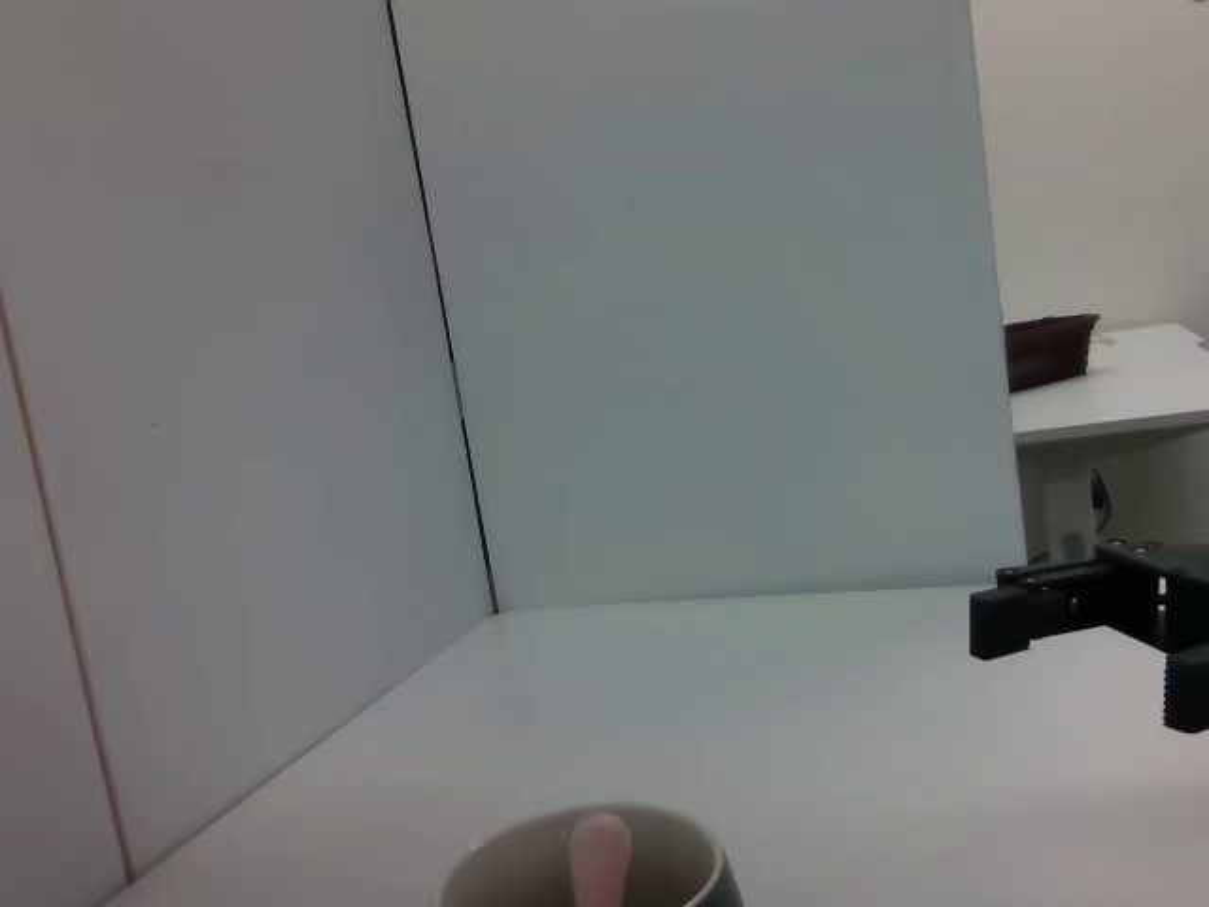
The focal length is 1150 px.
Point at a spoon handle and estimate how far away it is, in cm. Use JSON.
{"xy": [599, 860], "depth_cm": 33.3}
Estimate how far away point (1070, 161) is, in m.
2.325
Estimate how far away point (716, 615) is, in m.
0.810
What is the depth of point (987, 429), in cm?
77.8
